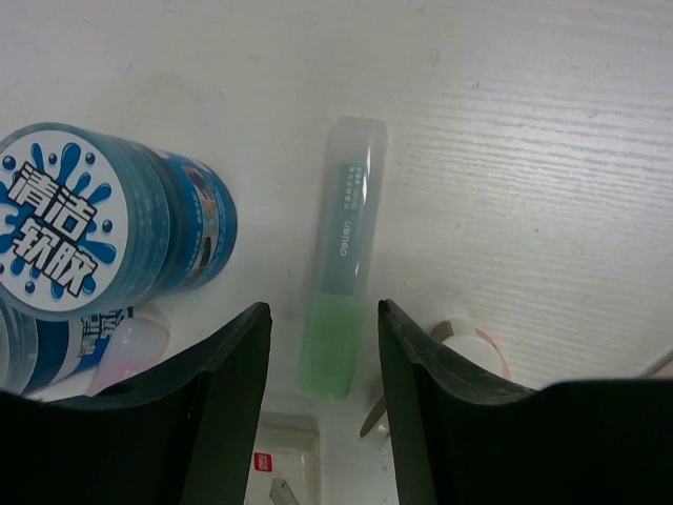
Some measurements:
**How far does the camera sit from the green highlighter at 343,317?
(A) 172 mm
(B) 331 mm**
(A) 172 mm

**Checking: how far is the spot at pixel 522,63 from my camera right now?
(A) 165 mm
(B) 301 mm**
(A) 165 mm

**Estimate depth: the spot at pixel 32,270.
(A) 136 mm
(B) 210 mm
(C) 326 mm**
(A) 136 mm

**Along the optical axis, what's the offset from the spot at pixel 168,172 to the spot at pixel 291,307?
(A) 17 mm
(B) 26 mm
(C) 63 mm
(D) 41 mm**
(D) 41 mm

**Find the distance between the spot at pixel 187,153 and the camera.
(A) 425 mm
(B) 289 mm
(C) 625 mm
(D) 196 mm**
(D) 196 mm

**Estimate the true distance between the spot at pixel 317,395 and the green highlighter at 343,317.
(A) 36 mm
(B) 19 mm**
(A) 36 mm

**Estimate the distance between the camera and the spot at pixel 317,395.
(A) 118 mm
(B) 176 mm**
(B) 176 mm

